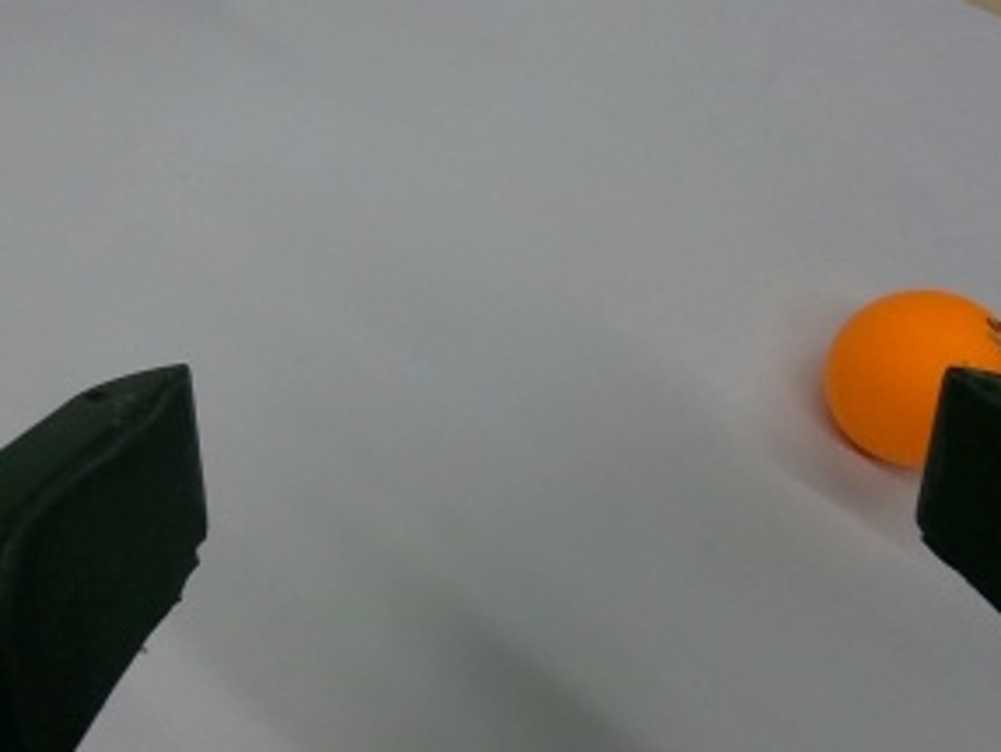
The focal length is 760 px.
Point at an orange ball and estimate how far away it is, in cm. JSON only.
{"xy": [922, 334], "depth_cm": 16.1}
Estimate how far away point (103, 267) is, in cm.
19.5
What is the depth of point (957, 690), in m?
0.156
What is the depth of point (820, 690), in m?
0.154
